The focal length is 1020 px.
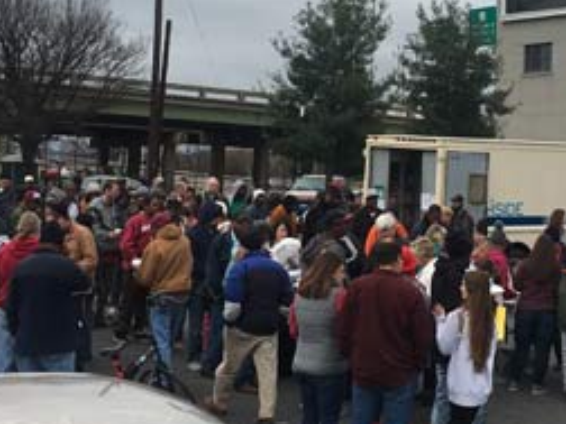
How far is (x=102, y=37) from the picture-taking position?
41080 mm

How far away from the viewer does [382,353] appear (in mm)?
6843

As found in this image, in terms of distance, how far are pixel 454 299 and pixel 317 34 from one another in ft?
87.2

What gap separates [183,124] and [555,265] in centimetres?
4897

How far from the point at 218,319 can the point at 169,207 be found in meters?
2.41

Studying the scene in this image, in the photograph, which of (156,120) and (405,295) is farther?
(156,120)

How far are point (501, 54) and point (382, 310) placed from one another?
109ft

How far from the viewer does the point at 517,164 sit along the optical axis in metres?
20.8

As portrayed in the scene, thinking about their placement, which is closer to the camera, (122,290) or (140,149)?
(122,290)

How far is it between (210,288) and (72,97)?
107ft

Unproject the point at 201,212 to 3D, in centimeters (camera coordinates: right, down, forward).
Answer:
(-96, 0, 1211)

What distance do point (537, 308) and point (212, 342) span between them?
3.28 m

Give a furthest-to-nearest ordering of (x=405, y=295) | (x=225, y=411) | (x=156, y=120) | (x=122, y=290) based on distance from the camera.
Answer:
(x=156, y=120) > (x=122, y=290) > (x=225, y=411) > (x=405, y=295)

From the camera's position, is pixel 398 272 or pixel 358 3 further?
pixel 358 3

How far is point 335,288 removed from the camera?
7.53m

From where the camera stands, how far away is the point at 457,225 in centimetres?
1425

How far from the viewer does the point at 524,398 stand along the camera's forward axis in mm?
9878

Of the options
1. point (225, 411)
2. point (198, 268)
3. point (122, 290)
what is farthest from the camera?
point (122, 290)

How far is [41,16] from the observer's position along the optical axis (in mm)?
39438

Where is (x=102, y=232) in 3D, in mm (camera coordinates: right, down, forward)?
(-2382, 269, 13644)

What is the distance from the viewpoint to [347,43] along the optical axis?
1339 inches

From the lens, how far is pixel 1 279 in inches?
348

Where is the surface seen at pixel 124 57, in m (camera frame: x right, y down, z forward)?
(-6.47, -6.37, 42.37)
